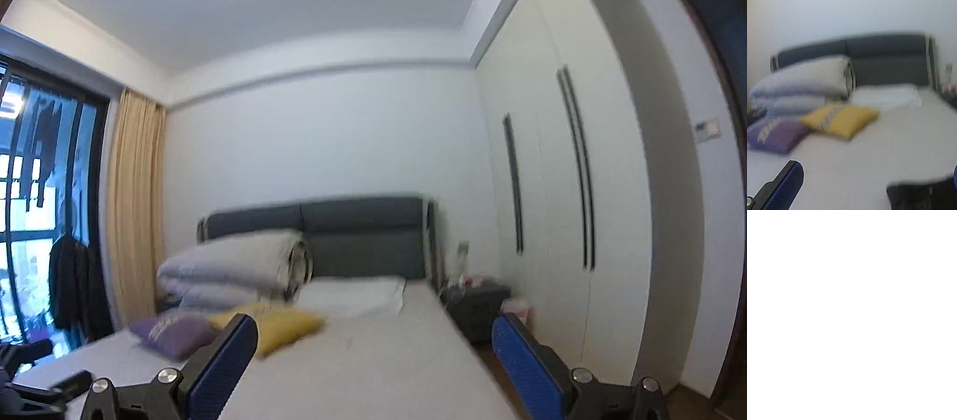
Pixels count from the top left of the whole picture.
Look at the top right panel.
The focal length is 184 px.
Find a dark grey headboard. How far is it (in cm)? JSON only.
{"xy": [884, 58], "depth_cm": 213.3}
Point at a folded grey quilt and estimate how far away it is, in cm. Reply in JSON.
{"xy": [800, 88], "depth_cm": 155.6}
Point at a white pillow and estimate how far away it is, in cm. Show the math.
Position in the image: (887, 96)
Edges: (849, 100), (920, 96)
Apparent span = sqrt((920 - 849)^2 + (100 - 96)^2) = 71 px
Actual span ≈ 72.1 cm
Depth = focal length * actual span / apparent span = 184 * 72.1 / 71 = 186.9 cm
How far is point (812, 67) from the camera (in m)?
1.661
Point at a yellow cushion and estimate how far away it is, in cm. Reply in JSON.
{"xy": [839, 119], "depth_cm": 117.9}
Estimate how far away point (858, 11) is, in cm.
211.6
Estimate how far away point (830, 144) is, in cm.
107.6
